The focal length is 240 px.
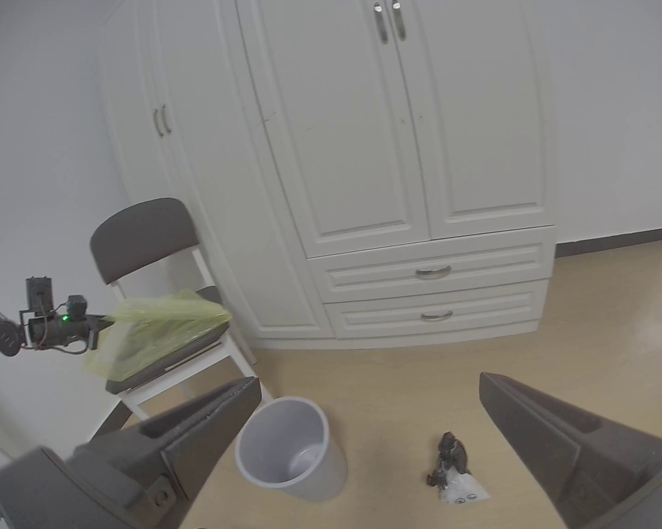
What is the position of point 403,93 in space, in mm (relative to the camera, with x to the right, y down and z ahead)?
(168, -422, 490)

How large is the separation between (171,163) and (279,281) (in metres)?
0.598

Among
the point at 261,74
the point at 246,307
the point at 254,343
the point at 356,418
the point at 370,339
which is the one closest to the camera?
the point at 261,74

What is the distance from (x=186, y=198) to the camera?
2.665 feet

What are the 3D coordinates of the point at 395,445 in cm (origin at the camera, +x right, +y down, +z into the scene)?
(16.7, 51.6, 56.6)

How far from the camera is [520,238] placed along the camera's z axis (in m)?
0.561

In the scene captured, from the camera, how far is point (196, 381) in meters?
1.030

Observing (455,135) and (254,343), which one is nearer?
(455,135)

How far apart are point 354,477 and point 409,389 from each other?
0.327 meters

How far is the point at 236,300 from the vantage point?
996 mm

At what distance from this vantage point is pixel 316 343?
0.995 m

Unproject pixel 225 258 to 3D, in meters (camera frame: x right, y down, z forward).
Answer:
(-0.409, -0.021, 0.898)

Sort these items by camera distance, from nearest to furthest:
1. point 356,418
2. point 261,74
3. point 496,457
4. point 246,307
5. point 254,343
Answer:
point 496,457 → point 261,74 → point 356,418 → point 246,307 → point 254,343

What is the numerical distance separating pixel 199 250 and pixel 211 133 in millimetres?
454

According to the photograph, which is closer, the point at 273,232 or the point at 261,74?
the point at 261,74

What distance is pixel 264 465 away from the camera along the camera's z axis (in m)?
0.494

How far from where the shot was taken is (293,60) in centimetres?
51.2

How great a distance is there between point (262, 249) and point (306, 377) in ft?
1.719

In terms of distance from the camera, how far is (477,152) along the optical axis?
0.503 m

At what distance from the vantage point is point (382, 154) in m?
0.578

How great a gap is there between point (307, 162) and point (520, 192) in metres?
0.600

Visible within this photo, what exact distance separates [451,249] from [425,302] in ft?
0.698

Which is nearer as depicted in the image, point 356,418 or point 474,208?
point 474,208
